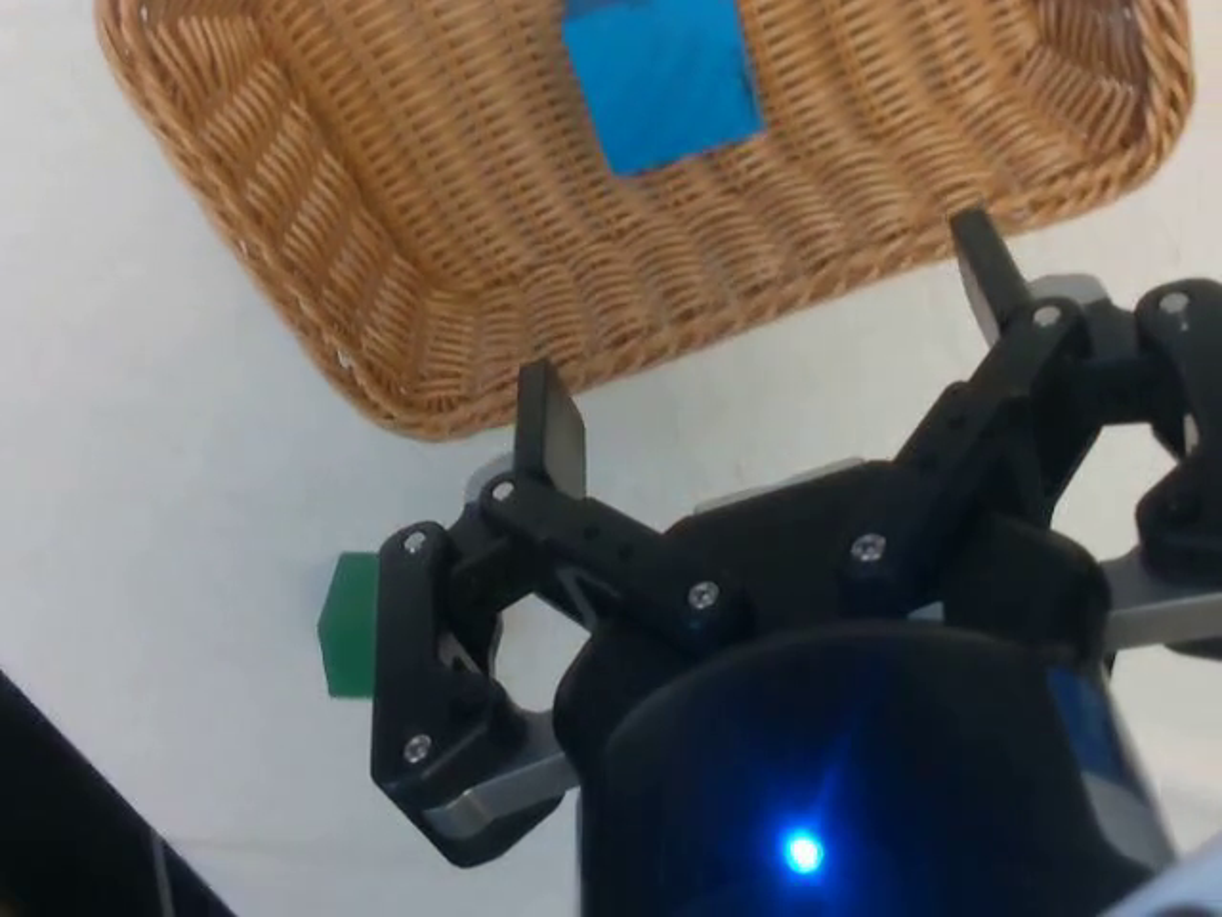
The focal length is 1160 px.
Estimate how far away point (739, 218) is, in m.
0.42
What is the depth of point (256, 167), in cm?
39.1
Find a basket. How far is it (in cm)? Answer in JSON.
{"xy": [344, 230], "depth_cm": 42.2}
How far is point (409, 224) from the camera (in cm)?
43.7
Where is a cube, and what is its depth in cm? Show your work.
Location: (661, 83)
Endpoints: (583, 92), (745, 50)
Size in pixels = √((745 − 583)² + (92 − 50)²) = 167 px
True size ≈ 5.0 cm
Depth = focal length × true size / size in pixels = 1160 × 5.0 / 167 = 34.7 cm
